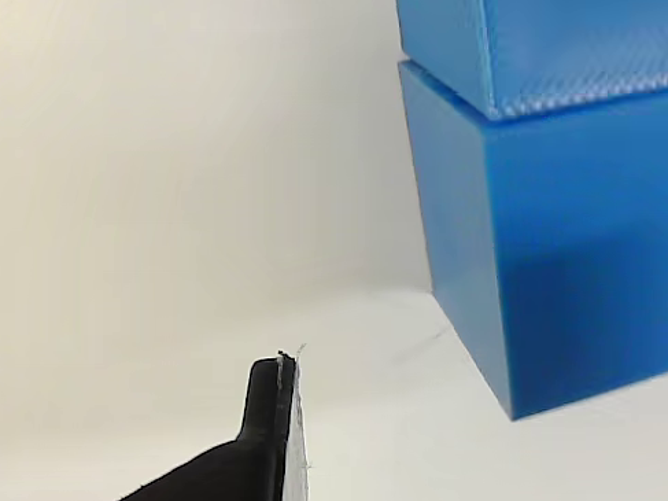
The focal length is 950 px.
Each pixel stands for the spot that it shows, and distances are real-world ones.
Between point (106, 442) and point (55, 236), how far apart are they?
0.174ft

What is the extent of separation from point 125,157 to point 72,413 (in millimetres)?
63

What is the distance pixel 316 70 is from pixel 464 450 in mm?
102

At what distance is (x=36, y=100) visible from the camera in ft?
0.595

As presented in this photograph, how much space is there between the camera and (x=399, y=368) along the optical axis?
21.8 centimetres

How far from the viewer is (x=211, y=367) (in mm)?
210

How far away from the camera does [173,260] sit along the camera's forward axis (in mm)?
199

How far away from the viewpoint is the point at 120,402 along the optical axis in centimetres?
21.0

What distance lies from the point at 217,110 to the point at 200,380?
62 mm

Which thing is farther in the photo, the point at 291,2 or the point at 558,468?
the point at 558,468

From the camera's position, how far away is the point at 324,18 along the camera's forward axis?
0.185m

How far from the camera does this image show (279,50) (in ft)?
0.611

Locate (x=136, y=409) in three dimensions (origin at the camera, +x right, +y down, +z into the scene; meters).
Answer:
(-0.046, 0.037, 0.212)

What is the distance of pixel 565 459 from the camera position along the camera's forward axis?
23.7cm

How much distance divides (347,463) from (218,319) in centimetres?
5.0

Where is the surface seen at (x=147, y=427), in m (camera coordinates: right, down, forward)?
(-0.044, 0.041, 0.214)

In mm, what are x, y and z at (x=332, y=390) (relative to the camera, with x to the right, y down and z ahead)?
(0, 32, 217)

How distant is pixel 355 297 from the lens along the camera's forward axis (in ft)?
0.686
